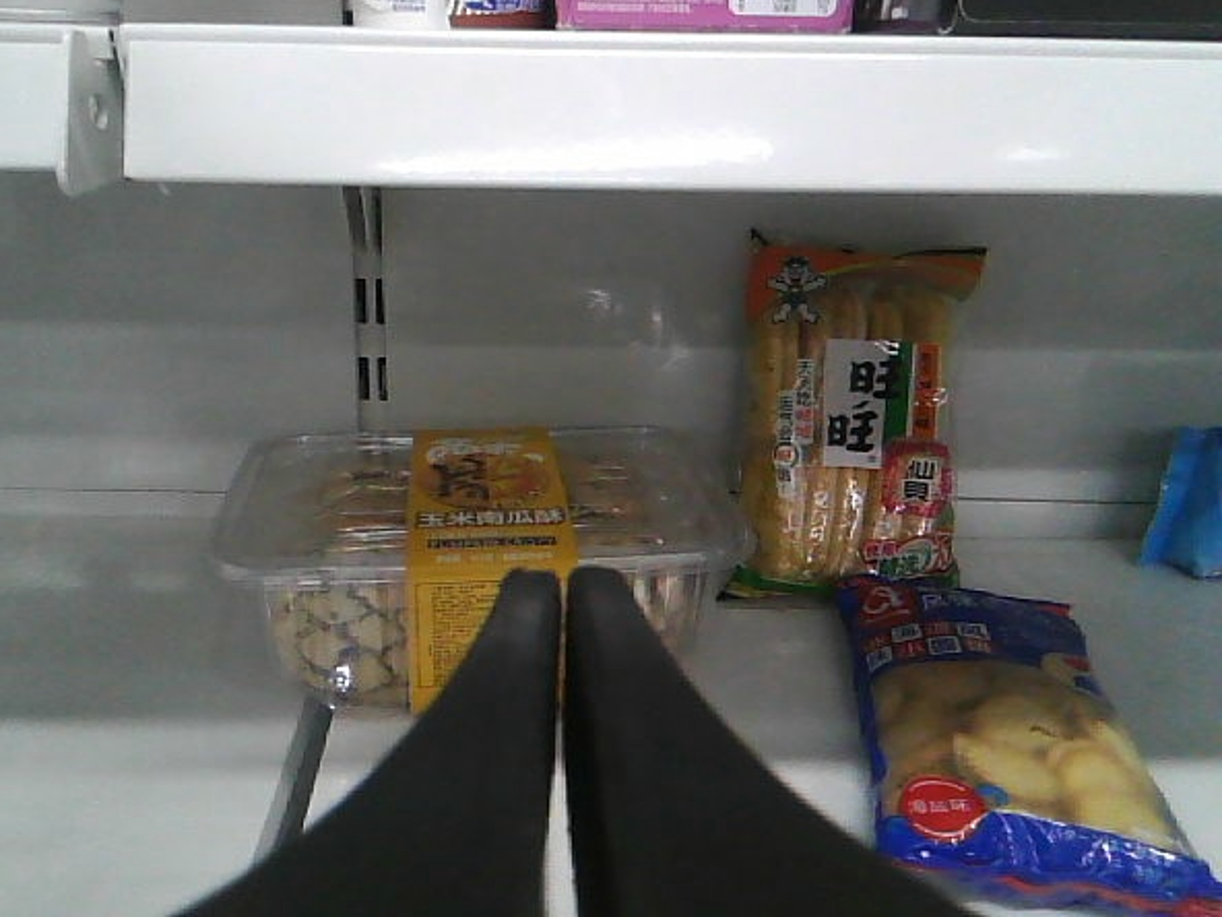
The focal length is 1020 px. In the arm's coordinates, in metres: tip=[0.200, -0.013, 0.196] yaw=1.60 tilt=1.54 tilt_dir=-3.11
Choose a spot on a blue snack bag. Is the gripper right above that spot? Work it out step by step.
Blue snack bag: pixel (995, 732)
Where the gripper would land: below the image
Offset right in the image ~ 0.184 m
Offset up in the image ~ 0.231 m
Image right, in the arm's axes = (cos(yaw), sin(yaw)) = (cos(1.60), sin(1.60)) = (-0.029, 1.000)
Image up, in the arm's axes = (-sin(yaw), cos(yaw)) = (-1.000, -0.029)
Move = offset right * image right + offset up * image up = 0.184 * (-0.029, 1.000) + 0.231 * (-1.000, -0.029) = (-0.236, 0.177) m
New position = tip + move = (0.200, -0.013) + (-0.236, 0.177) = (-0.036, 0.164) m
Distance to move = sqrt((-0.236)**2 + 0.177**2) = 0.295 m
Lined up (within 0.02 m)? 0.295 >= 0.02, so no
